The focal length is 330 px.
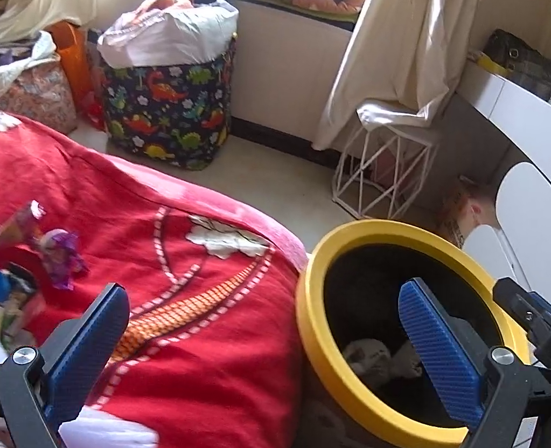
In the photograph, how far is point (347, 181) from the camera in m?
1.374

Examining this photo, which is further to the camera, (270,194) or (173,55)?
(270,194)

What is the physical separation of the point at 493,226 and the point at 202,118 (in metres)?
0.996

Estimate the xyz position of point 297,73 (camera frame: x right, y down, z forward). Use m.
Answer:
(0.099, -0.640, 1.310)

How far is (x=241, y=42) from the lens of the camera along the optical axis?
49.50 inches

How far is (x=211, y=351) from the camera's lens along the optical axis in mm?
217

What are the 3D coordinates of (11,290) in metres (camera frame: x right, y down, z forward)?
(-0.179, 0.050, 0.171)

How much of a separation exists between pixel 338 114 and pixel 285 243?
972 millimetres

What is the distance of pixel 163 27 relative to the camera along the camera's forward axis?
2.838ft

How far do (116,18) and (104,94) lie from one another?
550 millimetres

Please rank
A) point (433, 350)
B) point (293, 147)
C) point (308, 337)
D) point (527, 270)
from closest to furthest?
point (433, 350)
point (308, 337)
point (527, 270)
point (293, 147)

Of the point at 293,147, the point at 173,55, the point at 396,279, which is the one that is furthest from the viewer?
the point at 293,147

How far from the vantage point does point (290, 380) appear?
25.2 centimetres

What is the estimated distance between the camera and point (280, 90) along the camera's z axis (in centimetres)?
137.1

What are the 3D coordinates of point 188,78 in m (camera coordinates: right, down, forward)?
(-0.283, -0.469, 0.979)

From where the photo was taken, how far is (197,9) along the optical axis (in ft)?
3.146

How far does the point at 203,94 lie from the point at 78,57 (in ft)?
2.399

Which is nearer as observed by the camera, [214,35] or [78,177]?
[78,177]

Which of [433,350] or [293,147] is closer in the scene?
[433,350]

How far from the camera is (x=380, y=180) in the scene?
1443 millimetres

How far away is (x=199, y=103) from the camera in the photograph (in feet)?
3.508

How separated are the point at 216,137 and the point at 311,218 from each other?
0.482 m

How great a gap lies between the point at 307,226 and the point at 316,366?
3.257 feet
